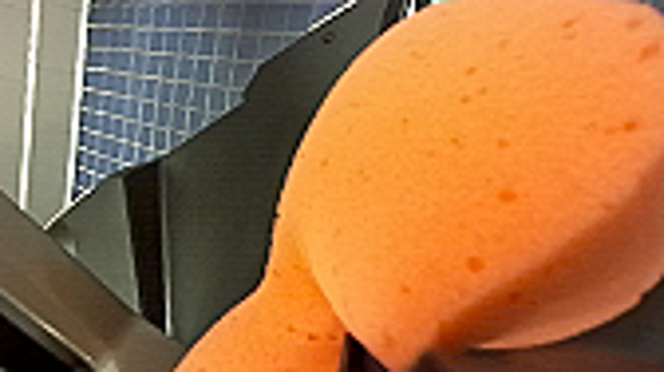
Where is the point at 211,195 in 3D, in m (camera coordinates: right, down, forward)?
(-0.115, 0.007, 0.356)

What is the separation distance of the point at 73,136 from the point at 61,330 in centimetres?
91.4

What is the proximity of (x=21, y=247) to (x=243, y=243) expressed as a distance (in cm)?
17.0

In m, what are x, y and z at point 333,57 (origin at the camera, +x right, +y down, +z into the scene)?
(0.008, -0.093, 0.243)

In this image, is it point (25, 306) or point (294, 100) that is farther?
point (294, 100)

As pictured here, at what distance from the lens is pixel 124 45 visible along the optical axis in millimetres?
793

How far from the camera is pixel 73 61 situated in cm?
86.1

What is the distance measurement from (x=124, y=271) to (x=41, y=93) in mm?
727

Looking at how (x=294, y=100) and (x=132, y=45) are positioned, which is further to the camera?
(x=132, y=45)

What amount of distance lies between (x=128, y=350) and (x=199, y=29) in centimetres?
65.3

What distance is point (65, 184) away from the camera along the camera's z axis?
902mm

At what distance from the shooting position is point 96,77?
850mm

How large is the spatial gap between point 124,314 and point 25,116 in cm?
88.9

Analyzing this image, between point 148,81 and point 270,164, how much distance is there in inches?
24.83

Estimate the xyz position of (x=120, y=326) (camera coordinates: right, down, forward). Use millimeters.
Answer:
(-112, 76, 191)

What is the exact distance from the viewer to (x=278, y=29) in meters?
0.60

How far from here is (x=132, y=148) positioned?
0.80m

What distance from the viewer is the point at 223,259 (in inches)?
13.24

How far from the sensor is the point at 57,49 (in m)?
0.83

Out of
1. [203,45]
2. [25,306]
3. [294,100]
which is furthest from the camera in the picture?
[203,45]

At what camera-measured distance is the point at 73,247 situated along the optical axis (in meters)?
0.43

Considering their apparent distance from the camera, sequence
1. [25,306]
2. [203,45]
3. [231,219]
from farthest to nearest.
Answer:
[203,45]
[231,219]
[25,306]

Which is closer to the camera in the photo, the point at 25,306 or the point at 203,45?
the point at 25,306
